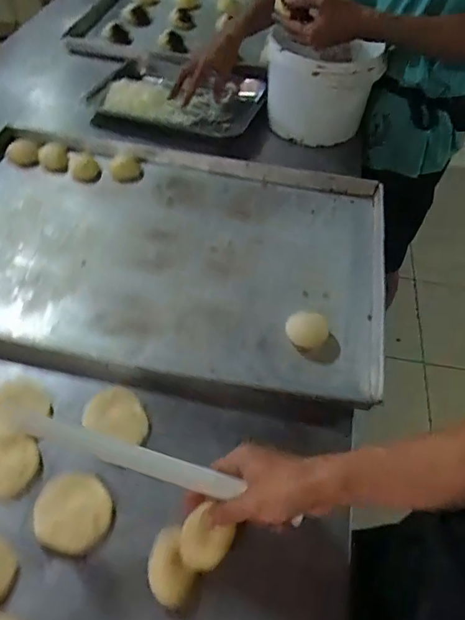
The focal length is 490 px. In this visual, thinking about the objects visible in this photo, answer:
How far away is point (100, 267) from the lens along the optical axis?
0.755 m

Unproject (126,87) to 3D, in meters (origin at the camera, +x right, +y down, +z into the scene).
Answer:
(-0.231, -0.484, 1.067)

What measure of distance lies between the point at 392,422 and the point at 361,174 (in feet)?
2.873

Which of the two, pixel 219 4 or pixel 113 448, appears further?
pixel 219 4

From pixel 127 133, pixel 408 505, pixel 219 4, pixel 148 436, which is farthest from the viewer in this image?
pixel 219 4

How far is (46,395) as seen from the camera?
23.48 inches

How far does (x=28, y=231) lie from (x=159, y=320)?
0.298m

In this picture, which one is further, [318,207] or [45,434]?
[318,207]

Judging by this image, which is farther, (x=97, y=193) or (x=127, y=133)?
(x=127, y=133)

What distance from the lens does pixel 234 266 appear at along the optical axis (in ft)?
2.424

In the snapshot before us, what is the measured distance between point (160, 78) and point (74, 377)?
768 mm

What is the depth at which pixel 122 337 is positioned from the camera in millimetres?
646

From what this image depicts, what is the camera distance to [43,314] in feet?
2.213

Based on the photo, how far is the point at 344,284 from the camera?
0.722 m

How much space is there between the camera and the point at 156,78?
110.9 cm

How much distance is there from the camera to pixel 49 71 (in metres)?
1.222

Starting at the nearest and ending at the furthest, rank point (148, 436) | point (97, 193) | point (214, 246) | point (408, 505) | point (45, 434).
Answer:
point (408, 505) → point (45, 434) → point (148, 436) → point (214, 246) → point (97, 193)

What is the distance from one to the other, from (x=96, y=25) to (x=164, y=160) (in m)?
0.700

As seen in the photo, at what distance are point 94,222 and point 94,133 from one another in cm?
27.7

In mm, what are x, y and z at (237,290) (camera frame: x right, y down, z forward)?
(8, -29, 726)

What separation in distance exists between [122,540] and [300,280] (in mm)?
414

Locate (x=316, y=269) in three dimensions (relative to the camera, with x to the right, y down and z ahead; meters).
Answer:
(0.125, -0.060, 0.731)

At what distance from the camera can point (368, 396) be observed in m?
0.595
